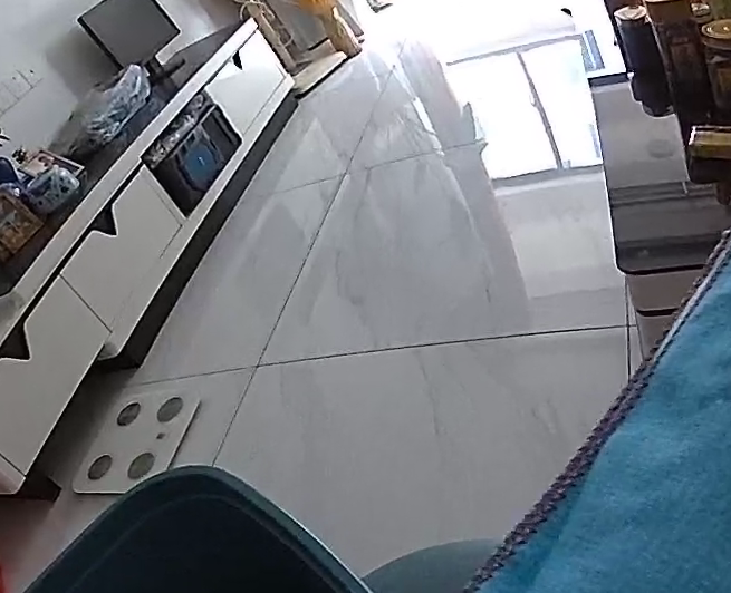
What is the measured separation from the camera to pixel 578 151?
5.450 ft

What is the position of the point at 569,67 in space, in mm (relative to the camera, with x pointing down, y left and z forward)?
(-755, -669, 2059)

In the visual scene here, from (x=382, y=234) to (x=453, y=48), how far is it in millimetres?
1229

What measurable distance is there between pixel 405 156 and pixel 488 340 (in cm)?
87.9

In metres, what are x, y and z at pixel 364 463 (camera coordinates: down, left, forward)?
(0.280, 0.000, 1.138)

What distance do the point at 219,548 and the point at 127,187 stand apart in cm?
165.8

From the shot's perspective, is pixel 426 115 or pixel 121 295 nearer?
pixel 121 295

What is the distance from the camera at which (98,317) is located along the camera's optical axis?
159.7cm

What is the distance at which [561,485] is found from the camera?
0.14 m

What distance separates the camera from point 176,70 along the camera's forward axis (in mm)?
2293

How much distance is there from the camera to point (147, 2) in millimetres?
2397

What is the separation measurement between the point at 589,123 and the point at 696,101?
954 mm

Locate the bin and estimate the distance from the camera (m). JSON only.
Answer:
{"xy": [208, 486], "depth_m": 0.249}

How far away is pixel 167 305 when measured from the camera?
1.83 m

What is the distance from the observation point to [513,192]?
1628 mm

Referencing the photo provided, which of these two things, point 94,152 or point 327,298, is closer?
point 327,298

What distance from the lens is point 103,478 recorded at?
138.3 cm

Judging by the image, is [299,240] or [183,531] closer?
[183,531]
